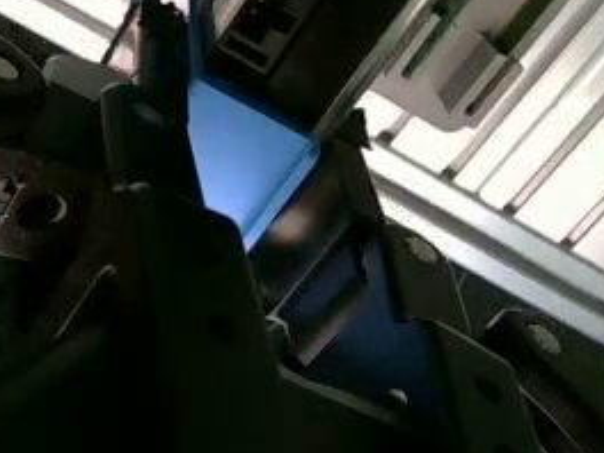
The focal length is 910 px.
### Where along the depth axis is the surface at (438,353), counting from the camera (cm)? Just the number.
10.1

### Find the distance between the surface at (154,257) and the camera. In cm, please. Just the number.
8.6

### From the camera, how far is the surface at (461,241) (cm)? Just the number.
49.3

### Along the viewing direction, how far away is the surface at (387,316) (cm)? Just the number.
11.5

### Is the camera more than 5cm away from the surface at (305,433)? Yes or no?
Yes

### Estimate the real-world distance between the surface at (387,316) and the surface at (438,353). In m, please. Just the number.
0.014

